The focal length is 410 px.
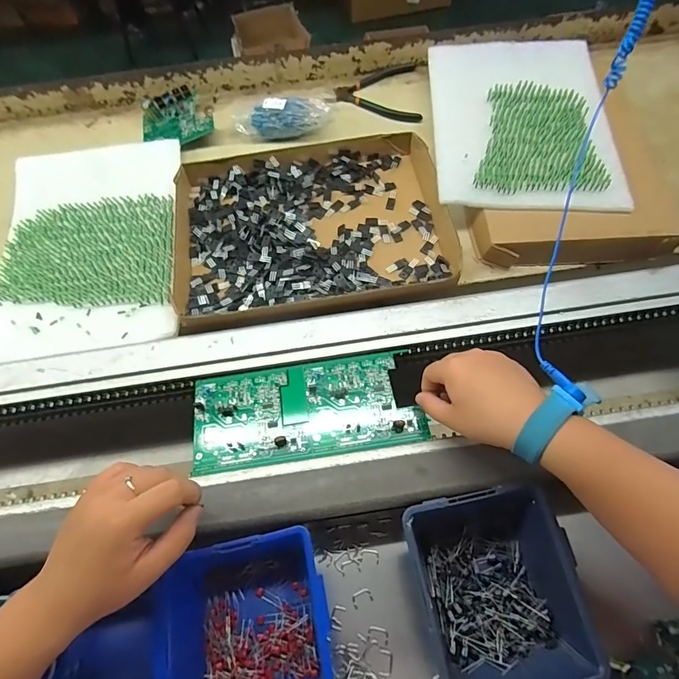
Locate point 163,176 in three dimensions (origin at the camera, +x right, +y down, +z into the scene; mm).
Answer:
(-245, -226, 567)

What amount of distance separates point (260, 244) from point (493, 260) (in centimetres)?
27.0

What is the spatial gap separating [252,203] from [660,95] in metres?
0.604

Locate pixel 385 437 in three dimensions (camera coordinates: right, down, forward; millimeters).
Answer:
(42, 90, 378)

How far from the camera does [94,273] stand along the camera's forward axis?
0.476m

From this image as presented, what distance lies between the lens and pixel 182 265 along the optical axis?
466 millimetres

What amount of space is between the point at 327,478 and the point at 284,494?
0.039 metres

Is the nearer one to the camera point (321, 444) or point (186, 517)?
point (186, 517)

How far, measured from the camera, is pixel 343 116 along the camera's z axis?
591 mm

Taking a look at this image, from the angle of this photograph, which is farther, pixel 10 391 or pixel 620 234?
pixel 620 234

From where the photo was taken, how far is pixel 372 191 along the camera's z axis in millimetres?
527

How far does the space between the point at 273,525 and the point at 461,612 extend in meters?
0.173

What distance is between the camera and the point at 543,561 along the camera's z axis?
1.119 feet

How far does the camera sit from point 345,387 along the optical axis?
1.333 feet

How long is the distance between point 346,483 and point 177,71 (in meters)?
0.619

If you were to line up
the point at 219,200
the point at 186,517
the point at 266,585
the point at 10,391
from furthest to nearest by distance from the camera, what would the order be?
1. the point at 219,200
2. the point at 10,391
3. the point at 266,585
4. the point at 186,517

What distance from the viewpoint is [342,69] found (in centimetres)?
63.0

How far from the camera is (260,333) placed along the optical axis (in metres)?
0.430

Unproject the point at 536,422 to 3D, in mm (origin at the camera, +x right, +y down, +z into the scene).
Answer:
(139, 59, 293)

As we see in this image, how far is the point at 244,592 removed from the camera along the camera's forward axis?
0.362 metres

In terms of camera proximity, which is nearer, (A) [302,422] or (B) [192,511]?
(B) [192,511]

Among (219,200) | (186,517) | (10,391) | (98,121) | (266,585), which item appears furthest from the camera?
(98,121)

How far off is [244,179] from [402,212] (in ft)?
0.680
